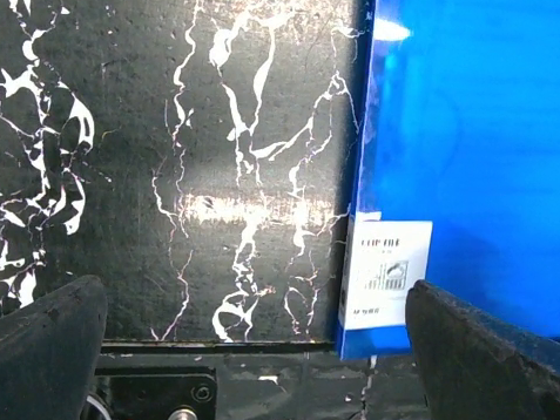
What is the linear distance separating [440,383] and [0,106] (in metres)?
0.263

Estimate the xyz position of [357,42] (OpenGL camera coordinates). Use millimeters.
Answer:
(46, 99, -305)

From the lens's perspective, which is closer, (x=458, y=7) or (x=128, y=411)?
(x=458, y=7)

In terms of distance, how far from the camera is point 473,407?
0.104 m

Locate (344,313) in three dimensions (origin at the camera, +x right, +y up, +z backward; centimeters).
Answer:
(4.3, -7.0, -34.2)

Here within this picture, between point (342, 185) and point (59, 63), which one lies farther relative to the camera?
point (342, 185)

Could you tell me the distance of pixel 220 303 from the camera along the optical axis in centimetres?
32.7

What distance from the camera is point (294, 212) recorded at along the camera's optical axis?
32.3 centimetres

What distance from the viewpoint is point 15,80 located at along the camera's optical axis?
0.889 ft

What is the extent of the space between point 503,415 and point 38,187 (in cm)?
26.9

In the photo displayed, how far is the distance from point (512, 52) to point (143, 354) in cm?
30.4

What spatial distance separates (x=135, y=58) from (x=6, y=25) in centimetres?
6.8

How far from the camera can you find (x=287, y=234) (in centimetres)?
32.5

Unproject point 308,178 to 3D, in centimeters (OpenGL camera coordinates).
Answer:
(1.7, 1.9, -31.9)

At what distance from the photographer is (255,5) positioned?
28.8 centimetres

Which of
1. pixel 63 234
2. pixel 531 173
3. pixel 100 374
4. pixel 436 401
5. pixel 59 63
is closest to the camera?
pixel 436 401

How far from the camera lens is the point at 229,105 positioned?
0.978 feet

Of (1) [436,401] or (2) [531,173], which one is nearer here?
(1) [436,401]

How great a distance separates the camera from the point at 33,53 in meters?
0.270

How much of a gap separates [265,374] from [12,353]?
0.911 feet

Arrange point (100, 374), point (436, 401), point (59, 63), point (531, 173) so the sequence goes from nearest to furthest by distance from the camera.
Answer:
point (436, 401) → point (59, 63) → point (100, 374) → point (531, 173)

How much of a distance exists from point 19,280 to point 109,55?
0.470 feet

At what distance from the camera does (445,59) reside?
0.317 meters
